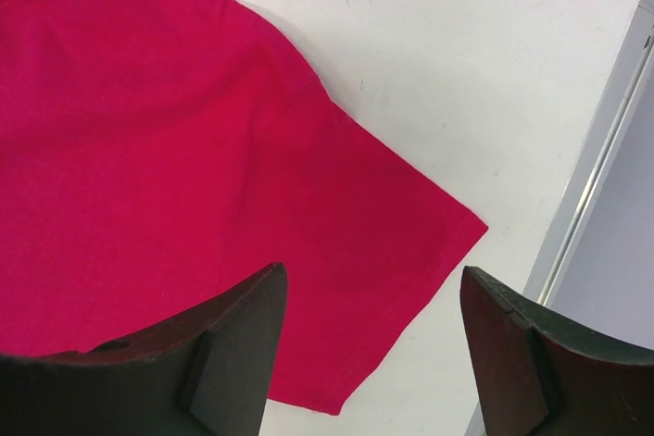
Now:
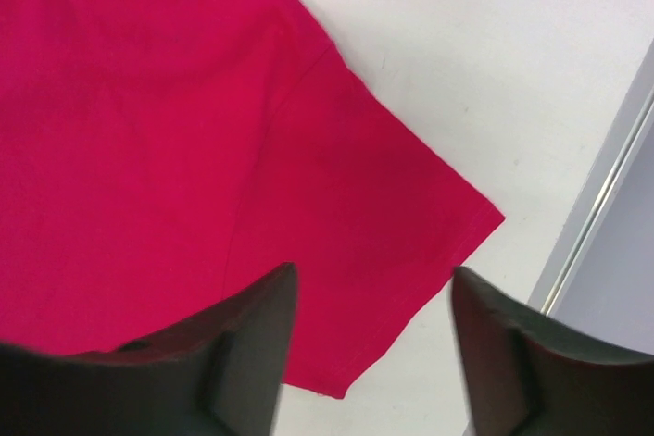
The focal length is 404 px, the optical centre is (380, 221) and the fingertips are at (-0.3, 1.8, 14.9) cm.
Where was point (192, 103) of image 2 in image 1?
[180, 135]
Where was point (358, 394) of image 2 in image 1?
[352, 409]
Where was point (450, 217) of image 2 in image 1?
[435, 229]
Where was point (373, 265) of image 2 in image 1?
[362, 279]
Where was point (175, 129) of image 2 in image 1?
[164, 159]
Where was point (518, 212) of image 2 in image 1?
[500, 222]
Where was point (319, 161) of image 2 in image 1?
[304, 182]
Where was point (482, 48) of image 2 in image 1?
[457, 67]
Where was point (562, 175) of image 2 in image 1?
[542, 184]
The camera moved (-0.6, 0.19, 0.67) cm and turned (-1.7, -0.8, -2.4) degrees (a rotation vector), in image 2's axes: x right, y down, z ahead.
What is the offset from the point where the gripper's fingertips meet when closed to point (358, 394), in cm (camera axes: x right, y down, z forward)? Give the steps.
In image 1: (352, 409)
Lens distortion: small
With the camera's turn undone = (352, 409) rotated by (1.7, 0.8, 2.4) degrees = (351, 393)
Shift in x = 351 − 358 = -7 px, too small to triangulate
Estimated depth ≈ 31.5 cm
Right of the camera = (x − centre x) × depth ÷ focal length = (358 − 380) × 31.5 ÷ 404 = -1.7 cm
Down from the camera = (y − centre y) × depth ÷ focal length = (394 − 221) × 31.5 ÷ 404 = 13.5 cm
Offset = (right, down, depth) − fingertips = (-1.7, 13.5, 31.5) − (-0.3, 1.8, 14.9) = (-1.4, 11.7, 16.6) cm
Between the fingers? no
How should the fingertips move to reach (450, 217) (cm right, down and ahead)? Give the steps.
In image 1: (435, 229)
Lens distortion: small
With the camera's turn undone = (435, 229) rotated by (1.7, 0.8, 2.4) degrees = (441, 219)
Shift in x = 441 − 450 = -9 px, too small to triangulate
Estimated depth ≈ 27.8 cm
Right of the camera = (x − centre x) × depth ÷ focal length = (450 − 380) × 27.8 ÷ 404 = 4.8 cm
Down from the camera = (y − centre y) × depth ÷ focal length = (217 − 221) × 27.8 ÷ 404 = -0.3 cm
Offset = (right, down, depth) − fingertips = (4.8, -0.3, 27.8) − (-0.3, 1.8, 14.9) = (5.1, -2.1, 12.9) cm
Between the fingers? no
